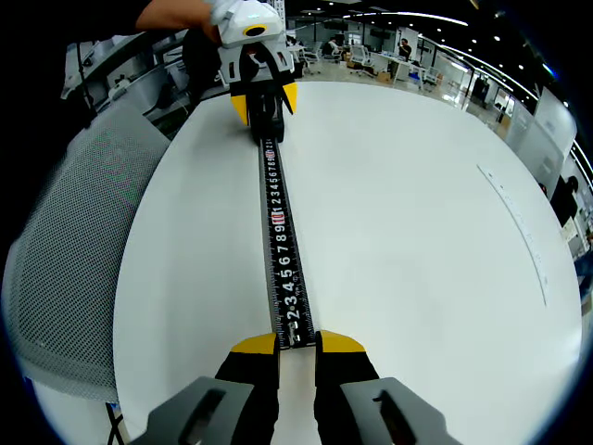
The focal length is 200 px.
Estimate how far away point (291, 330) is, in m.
0.109
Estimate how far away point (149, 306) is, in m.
0.133
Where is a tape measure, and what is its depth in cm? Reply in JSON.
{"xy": [287, 291], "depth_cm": 13.2}
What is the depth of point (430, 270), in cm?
14.0
